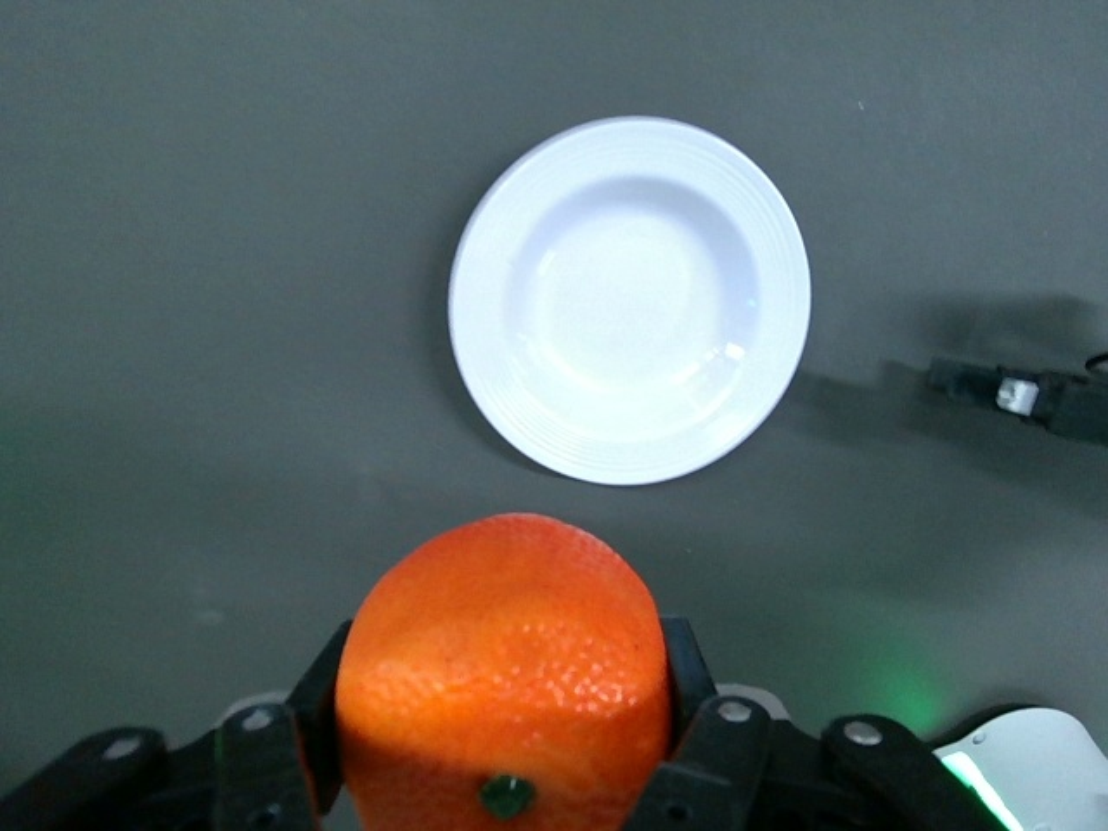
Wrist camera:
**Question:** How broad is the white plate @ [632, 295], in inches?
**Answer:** 8.8 inches

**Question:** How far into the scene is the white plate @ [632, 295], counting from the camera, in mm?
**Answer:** 431 millimeters

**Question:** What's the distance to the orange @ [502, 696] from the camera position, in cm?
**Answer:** 10.7 centimeters

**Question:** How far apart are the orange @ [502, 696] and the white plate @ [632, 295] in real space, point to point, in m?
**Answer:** 0.352 meters

